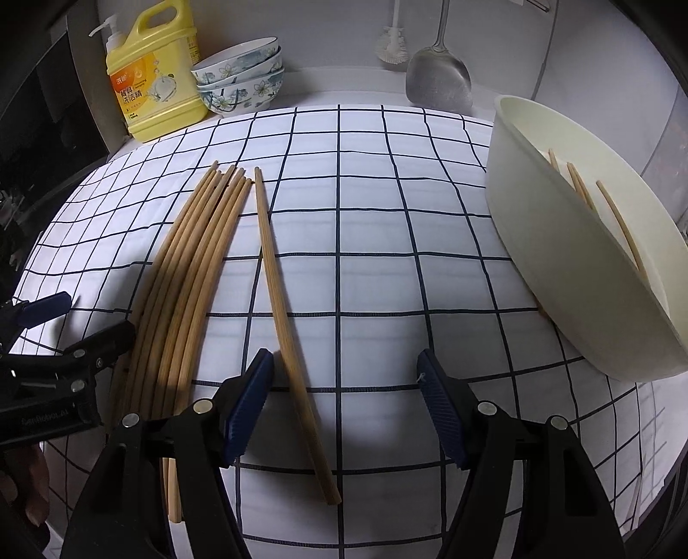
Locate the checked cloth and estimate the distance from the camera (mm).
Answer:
(366, 207), 175 mm

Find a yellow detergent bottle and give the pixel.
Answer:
[155,86]

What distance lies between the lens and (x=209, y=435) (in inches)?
2.49

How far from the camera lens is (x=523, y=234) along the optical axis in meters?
0.127

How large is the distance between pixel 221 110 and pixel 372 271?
0.288 meters

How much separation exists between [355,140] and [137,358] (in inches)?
9.76

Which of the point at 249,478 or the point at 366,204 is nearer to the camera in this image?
the point at 249,478

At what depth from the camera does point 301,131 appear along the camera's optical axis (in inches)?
8.93

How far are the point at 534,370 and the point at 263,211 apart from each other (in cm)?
19.9

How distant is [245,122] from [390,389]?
0.292 meters

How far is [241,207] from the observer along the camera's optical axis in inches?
6.93

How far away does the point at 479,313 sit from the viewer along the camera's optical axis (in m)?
0.136

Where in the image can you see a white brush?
(394, 43)

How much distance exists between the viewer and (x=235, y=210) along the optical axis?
0.171 metres

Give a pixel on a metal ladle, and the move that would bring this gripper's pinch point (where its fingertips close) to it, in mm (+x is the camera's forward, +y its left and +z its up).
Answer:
[439, 78], offset (104, -117, 305)

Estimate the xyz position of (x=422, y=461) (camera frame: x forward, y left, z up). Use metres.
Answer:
(0.098, -0.035, -0.076)

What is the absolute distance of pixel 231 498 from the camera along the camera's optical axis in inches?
3.40

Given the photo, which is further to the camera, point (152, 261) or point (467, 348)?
point (152, 261)

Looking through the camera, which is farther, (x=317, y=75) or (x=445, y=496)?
(x=317, y=75)

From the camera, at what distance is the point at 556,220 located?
9.3cm

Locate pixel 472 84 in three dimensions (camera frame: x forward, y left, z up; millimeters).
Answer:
(296, -210, 343)

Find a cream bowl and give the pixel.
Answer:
(572, 241)
